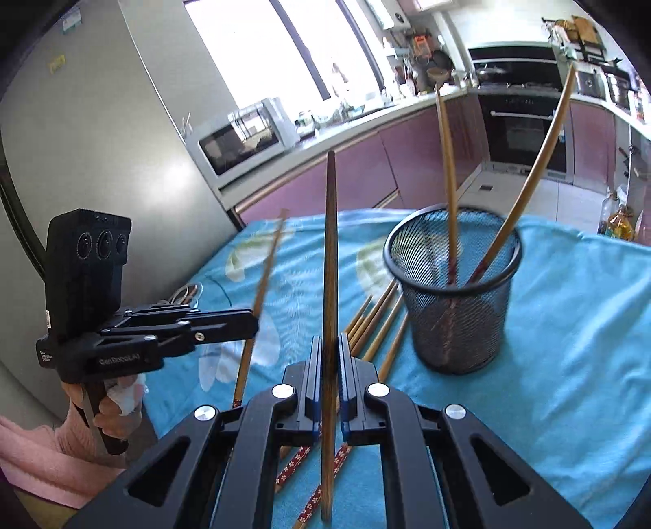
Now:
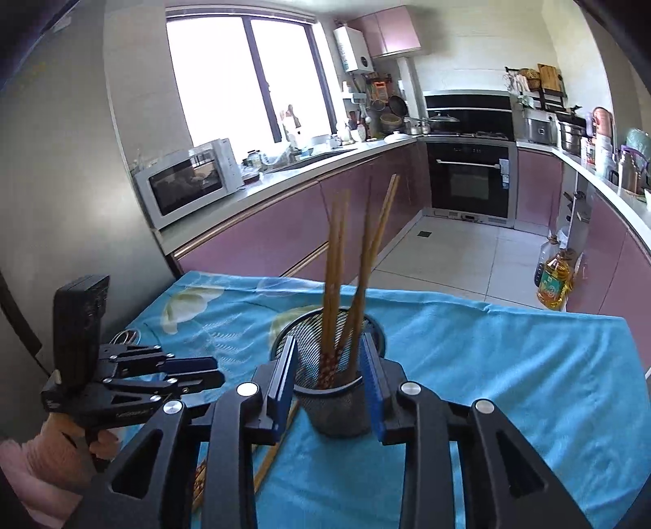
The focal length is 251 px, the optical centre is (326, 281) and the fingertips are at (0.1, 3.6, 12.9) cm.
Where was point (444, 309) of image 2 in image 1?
[542, 231]
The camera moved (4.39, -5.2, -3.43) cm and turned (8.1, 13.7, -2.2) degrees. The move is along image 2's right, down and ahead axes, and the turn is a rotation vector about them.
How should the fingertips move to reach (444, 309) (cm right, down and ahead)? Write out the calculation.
Same point in image 1: (542, 231)
Lens distortion: too large to triangulate
Depth ≈ 30.2 cm
Right of the camera ≈ 15.4 cm
Down from the camera ≈ 3.6 cm
From the fingertips = (right, down, depth) − fingertips = (15.4, 3.6, 30.2) − (0.1, 3.6, 12.9) = (15.3, 0.0, 17.3) cm
Would closing now pinch that exact spot? no
